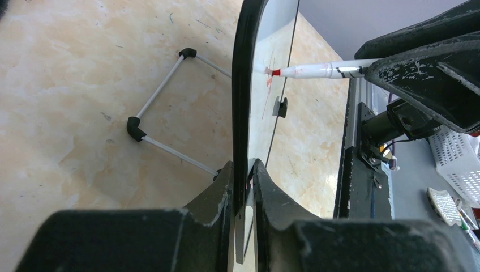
| left or right from the fingertips to the white marker at pixel column 317, row 71 | Right |
| approach-axis distance from fingertips to the white marker at pixel column 317, row 71 | 3.7cm |
